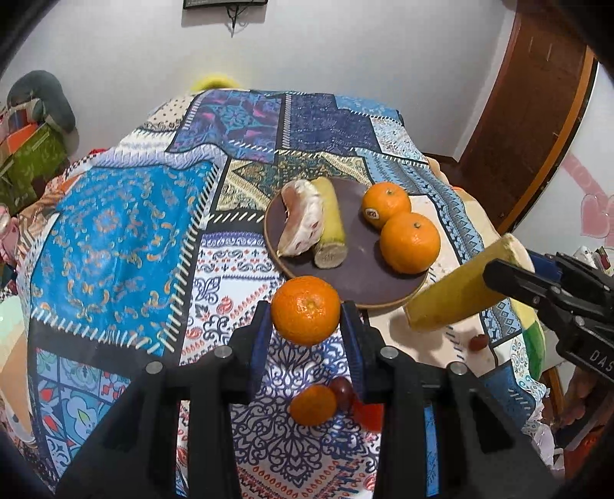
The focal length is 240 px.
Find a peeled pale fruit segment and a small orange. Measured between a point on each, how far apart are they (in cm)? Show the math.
Peeled pale fruit segment: at (303, 227), depth ≈ 20.5 cm
Small orange: at (306, 307), depth ≈ 10.9 cm
Gap across the image ≈ 4.5 cm
Depth gap = 20.5 − 10.9 = 9.6 cm
Total distance = √(gap across the image² + depth gap²) = √(4.5² + 9.6²) = 10.6 cm
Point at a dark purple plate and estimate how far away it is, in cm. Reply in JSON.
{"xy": [363, 279], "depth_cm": 23.5}
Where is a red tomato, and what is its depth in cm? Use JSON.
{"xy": [367, 415], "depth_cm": 12.9}
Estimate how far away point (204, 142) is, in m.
0.312
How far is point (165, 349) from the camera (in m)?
0.151
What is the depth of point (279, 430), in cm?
13.4
